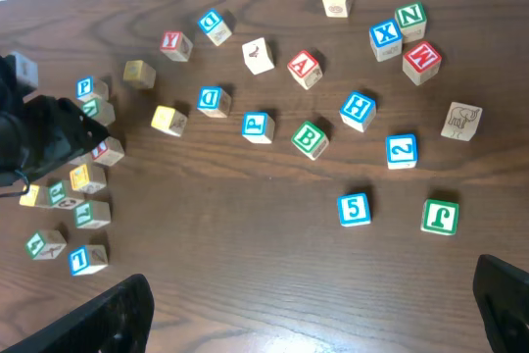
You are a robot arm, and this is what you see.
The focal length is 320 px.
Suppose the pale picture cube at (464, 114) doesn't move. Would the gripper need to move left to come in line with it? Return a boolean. false
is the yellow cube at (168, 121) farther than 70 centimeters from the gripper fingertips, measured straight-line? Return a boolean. false
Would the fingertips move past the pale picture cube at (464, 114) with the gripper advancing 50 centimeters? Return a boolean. true
